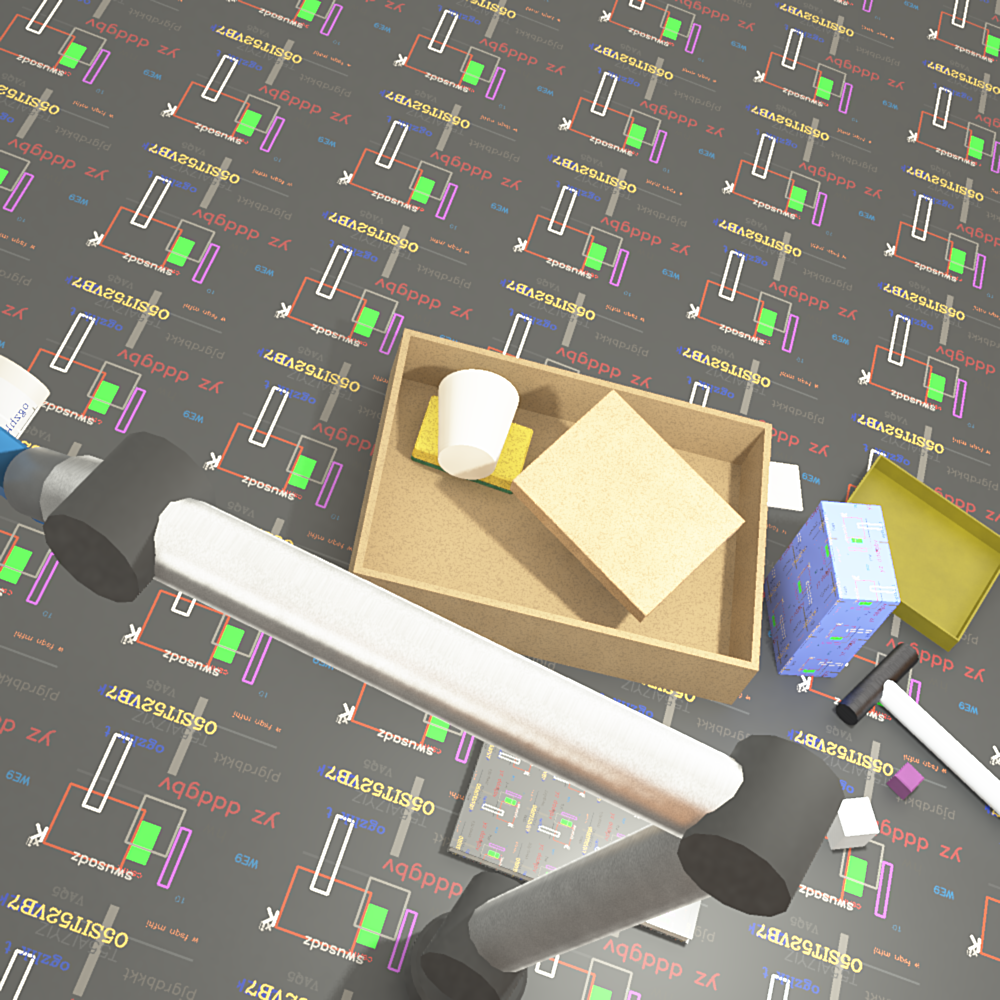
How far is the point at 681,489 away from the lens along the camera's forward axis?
1.765 metres

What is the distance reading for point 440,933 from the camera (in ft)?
4.835

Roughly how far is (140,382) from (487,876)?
64.7cm

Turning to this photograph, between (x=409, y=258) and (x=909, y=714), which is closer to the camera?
(x=909, y=714)

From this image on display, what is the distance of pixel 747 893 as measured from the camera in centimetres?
114.0

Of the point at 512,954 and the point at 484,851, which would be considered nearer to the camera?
the point at 512,954

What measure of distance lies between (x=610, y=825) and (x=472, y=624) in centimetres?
23.1

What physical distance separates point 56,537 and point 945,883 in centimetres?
97.4

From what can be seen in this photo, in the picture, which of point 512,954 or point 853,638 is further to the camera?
point 853,638

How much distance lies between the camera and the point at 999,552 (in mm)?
1974

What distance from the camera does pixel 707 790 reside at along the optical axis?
44.66 inches

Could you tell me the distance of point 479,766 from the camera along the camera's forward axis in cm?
167.2

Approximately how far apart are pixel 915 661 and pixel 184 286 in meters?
0.857

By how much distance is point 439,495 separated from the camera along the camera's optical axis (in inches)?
72.30

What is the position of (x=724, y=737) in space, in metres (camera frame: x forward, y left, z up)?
(1.768, -0.220, -0.233)

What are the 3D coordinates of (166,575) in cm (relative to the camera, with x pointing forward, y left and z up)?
(118.2, 21.9, -5.0)

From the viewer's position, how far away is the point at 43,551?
1.697 m

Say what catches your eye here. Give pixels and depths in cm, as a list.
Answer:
- hammer [916, 720]: 180.6 cm
- tray [931, 552]: 195.2 cm
